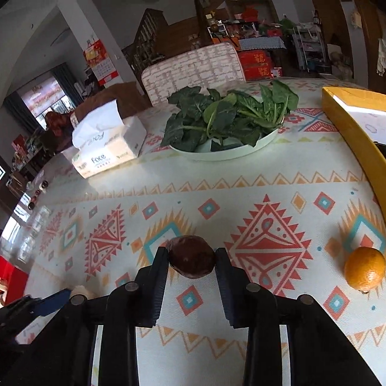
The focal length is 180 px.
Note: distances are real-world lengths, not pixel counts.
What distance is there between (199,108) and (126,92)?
677mm

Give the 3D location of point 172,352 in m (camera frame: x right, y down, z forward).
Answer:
(-0.015, 0.119, 0.096)

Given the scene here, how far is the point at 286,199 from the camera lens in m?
0.154

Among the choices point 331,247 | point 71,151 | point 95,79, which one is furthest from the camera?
point 95,79

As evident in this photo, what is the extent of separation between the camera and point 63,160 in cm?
58.6

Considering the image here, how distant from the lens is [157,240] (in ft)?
0.573

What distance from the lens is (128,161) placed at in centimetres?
30.8

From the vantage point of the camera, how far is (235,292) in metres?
0.071

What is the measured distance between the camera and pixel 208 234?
160 mm

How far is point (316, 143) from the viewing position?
0.185 meters

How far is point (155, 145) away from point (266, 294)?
0.975 feet

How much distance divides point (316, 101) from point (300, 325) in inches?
14.03

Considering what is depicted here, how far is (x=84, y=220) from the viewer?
248 mm

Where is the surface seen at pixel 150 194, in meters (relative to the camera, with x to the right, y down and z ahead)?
(-0.054, 0.002, 0.227)

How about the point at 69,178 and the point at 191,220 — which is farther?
the point at 69,178

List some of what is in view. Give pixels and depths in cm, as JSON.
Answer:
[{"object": "table", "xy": [163, 166], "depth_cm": 25.9}, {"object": "dark maroon round fruit", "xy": [193, 255], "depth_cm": 10.4}]

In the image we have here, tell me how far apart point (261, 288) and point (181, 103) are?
0.264 metres

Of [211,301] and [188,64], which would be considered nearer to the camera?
[211,301]
